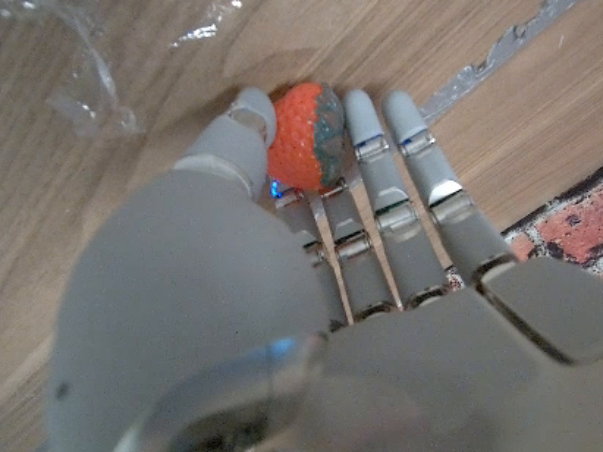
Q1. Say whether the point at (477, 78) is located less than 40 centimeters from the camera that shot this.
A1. yep

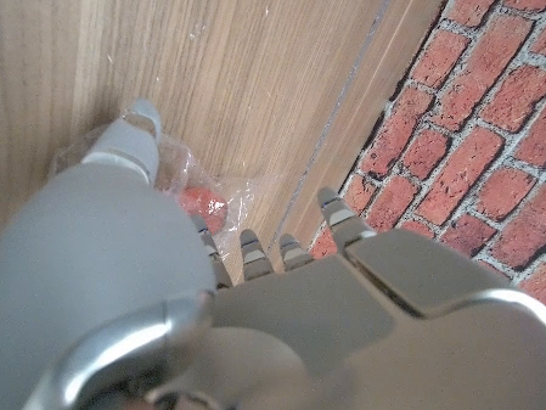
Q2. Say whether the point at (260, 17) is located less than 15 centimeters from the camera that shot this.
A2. nope

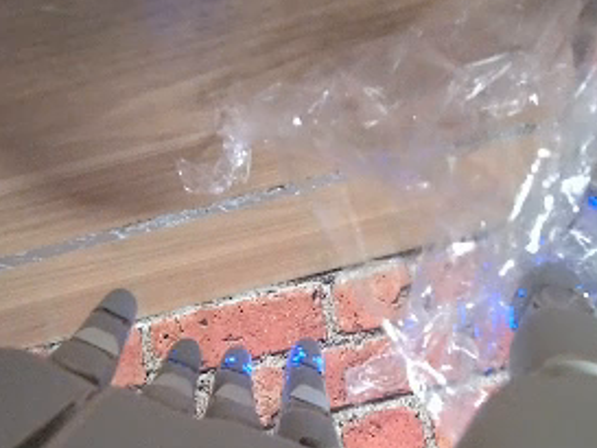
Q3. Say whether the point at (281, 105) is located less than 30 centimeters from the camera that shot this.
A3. yep

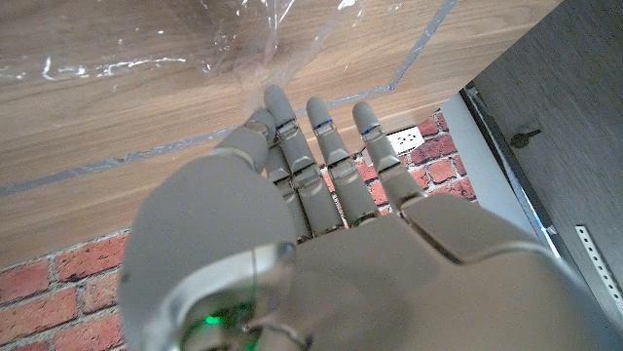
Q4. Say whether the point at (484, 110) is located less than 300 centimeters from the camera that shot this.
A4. yep

